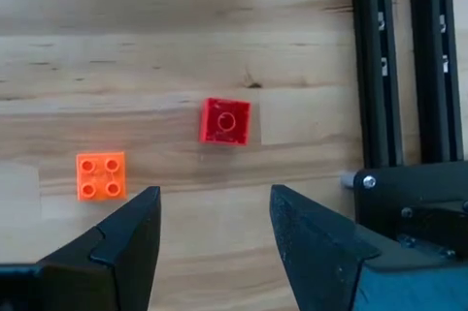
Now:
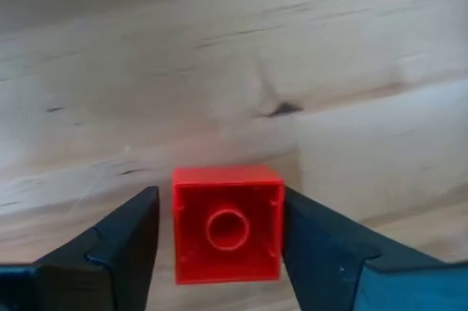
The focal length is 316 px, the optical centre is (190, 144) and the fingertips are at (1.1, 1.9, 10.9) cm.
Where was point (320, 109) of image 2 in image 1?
[271, 89]
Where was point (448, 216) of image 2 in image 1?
[327, 149]
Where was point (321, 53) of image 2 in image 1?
[273, 65]
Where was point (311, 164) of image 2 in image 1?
[266, 111]
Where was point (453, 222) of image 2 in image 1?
[330, 152]
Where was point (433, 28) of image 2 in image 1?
[319, 63]
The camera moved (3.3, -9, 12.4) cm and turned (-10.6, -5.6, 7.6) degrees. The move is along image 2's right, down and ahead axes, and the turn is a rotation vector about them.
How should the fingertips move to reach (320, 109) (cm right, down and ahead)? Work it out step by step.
Same point in image 1: (271, 89)
Lens distortion: small
Corrected for the turn = (271, 89) rotated by (10.6, 5.6, -7.6) degrees = (298, 10)
Shift in y = 10 - 109 = -99 px
Pixels from centre = 10 - 144 = -134 px
Depth = (focal length × move down - pixels from centre × move ahead) / shift = (316 × (-9) - (-134) × 12.4) / (-99) = (-2844 - (-1661.6)) / (-99) = -1182.4 / (-99) = 11.9 cm
Right of the camera = (x - centre x) × depth / focal length = (320 - 190) × 11.9 / 316 = 4.9 cm
Down from the camera = (y - centre y) × depth / focal length = (109 - 144) × 11.9 / 316 = -1.3 cm
From the fingertips = (right, down, depth) - fingertips = (4.9, -1.3, 11.9) - (1.1, 1.9, 10.9) = (3.8, -3.2, 1.0) cm
Would the fingertips close on that exact spot? no
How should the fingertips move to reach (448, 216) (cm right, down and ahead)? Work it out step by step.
Same point in image 1: (327, 149)
Lens distortion: small
Corrected for the turn = (327, 149) rotated by (10.6, 5.6, -7.6) degrees = (364, 67)
Shift in y = 67 - 216 = -149 px
Pixels from centre = 67 - 144 = -77 px
Depth = (focal length × move down - pixels from centre × move ahead) / shift = (316 × (-9) - (-77) × 12.4) / (-149) = (-2844 - (-954.8)) / (-149) = -1889.2 / (-149) = 12.7 cm
Right of the camera = (x - centre x) × depth / focal length = (448 - 190) × 12.7 / 316 = 10.4 cm
Down from the camera = (y - centre y) × depth / focal length = (216 - 144) × 12.7 / 316 = 2.9 cm
From the fingertips = (right, down, depth) - fingertips = (10.4, 2.9, 12.7) - (1.1, 1.9, 10.9) = (9.3, 1.0, 1.8) cm
Would the fingertips close on that exact spot? no
